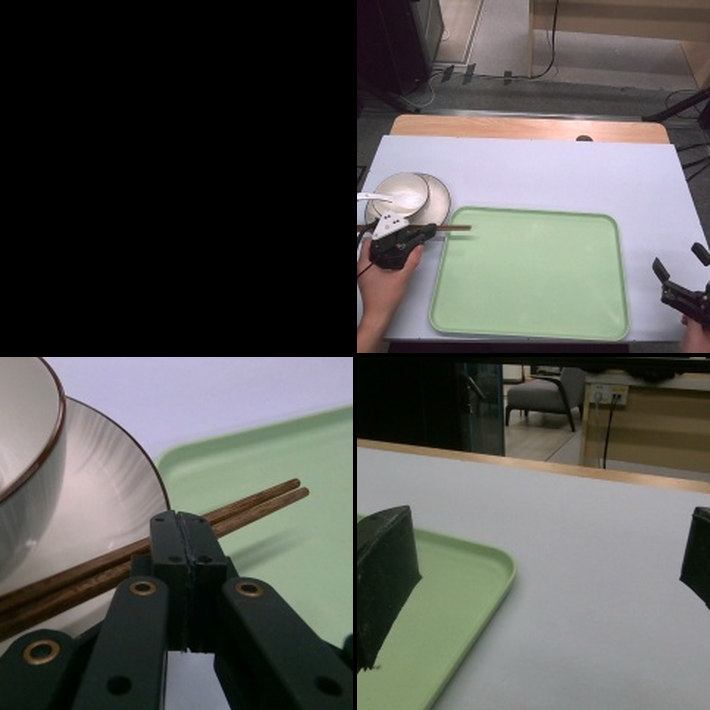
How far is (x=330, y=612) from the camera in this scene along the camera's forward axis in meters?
0.151

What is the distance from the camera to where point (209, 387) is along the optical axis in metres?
0.254

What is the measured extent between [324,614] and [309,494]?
0.249 ft

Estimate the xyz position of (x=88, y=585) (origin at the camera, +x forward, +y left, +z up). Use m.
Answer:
(0.111, 0.031, -0.019)

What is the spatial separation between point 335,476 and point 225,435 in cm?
7.5

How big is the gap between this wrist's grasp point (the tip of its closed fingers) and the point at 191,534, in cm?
2.1

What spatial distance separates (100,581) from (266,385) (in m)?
0.239

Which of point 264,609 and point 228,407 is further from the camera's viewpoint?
point 228,407

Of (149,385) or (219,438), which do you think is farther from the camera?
(149,385)

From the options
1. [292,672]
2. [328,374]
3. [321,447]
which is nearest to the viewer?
[292,672]

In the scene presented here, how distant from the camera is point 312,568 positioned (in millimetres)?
164

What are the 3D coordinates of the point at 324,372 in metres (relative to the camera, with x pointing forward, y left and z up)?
(0.308, -0.135, 0.149)

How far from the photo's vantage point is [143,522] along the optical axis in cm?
13.7

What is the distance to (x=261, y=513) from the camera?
177mm

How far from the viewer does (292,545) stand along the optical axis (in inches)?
6.70

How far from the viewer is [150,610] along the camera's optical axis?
2.54 inches

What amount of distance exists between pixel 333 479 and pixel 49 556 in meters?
0.174

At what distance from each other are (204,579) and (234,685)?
0.024 metres

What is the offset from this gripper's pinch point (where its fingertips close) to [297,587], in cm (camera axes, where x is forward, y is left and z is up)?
(4.4, -5.8, -2.3)

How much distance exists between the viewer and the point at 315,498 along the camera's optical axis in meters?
0.194

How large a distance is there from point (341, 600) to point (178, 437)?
0.130m

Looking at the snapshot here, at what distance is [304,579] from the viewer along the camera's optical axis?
159mm

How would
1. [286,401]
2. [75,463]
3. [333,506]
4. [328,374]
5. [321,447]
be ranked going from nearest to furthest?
[75,463] < [333,506] < [321,447] < [286,401] < [328,374]

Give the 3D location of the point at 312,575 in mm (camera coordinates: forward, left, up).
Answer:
(161, -65, -20)

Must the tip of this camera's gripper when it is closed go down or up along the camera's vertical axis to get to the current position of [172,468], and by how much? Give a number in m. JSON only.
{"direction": "up", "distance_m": 0.040}

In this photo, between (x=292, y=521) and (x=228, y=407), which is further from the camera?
(x=228, y=407)

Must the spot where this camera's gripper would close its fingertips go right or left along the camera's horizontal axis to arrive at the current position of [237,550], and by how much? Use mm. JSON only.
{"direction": "right", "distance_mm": 31}
